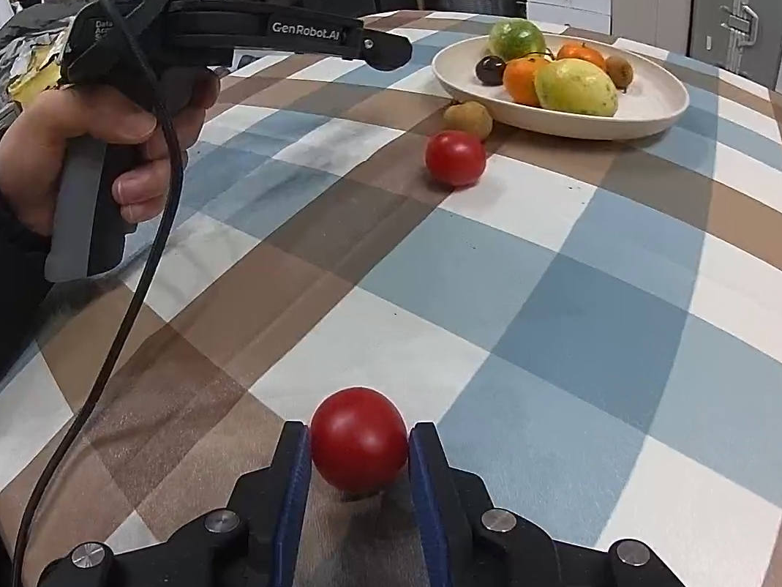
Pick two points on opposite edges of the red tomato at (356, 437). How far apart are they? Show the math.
Real span ≈ 3.1 cm
Edges: (334, 393), (383, 491)
Span in the image = √((383 - 334)² + (491 - 393)²) = 110 px
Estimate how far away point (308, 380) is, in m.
0.169
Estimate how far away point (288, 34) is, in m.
0.153
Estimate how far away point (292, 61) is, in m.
0.453
